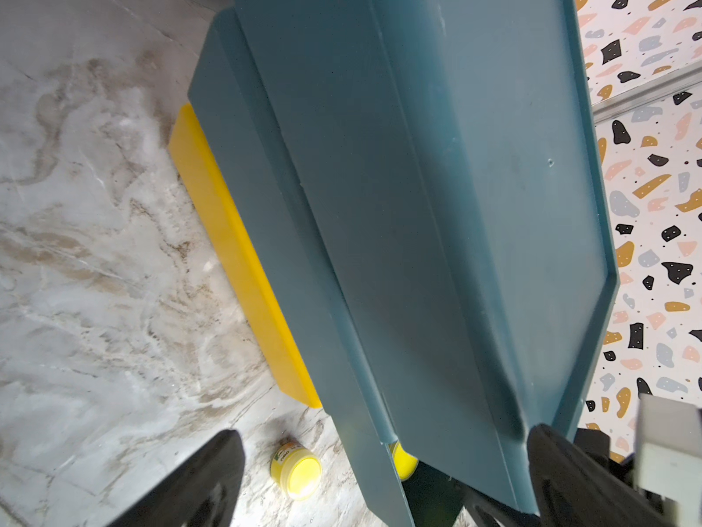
Question: Camera distance of the yellow slab? (in mm) Return JSON.
Answer: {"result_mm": 198}

Question: does the gripper need to shift right to line up with the yellow slab
Return JSON.
Answer: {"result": false}

